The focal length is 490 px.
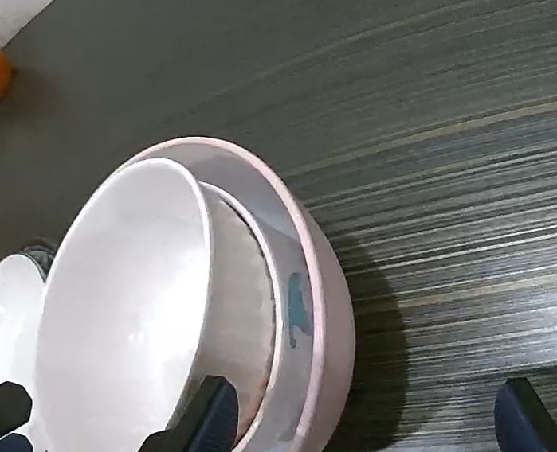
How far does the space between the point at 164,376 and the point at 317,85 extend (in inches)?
6.21

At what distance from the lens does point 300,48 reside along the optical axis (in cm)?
26.1

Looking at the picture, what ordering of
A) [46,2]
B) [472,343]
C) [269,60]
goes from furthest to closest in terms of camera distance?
[46,2] > [269,60] > [472,343]

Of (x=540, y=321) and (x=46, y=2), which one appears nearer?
(x=540, y=321)

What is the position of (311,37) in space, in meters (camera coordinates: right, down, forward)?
(0.016, -0.104, 0.259)

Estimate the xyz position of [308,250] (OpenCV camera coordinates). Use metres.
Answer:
(0.008, 0.007, 0.134)

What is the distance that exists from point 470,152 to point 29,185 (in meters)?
0.377

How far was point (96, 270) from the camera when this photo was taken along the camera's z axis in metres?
0.188

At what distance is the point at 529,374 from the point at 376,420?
2.47 inches

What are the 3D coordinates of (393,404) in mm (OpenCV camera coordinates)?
(43, 69, 179)

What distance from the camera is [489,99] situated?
0.626ft

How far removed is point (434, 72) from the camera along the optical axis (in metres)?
0.210

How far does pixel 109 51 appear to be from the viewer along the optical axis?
39.1 centimetres

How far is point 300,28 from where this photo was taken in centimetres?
26.6

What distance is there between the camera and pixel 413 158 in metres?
0.204

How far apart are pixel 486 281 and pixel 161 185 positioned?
0.121 m

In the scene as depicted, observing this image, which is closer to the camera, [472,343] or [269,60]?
[472,343]

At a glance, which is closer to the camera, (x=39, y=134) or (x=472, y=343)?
(x=472, y=343)

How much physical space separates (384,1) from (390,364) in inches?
7.21

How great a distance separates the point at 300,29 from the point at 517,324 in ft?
0.646

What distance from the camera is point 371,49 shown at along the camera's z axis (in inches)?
9.20

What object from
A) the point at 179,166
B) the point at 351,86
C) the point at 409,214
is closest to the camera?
the point at 179,166

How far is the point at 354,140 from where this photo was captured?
223mm
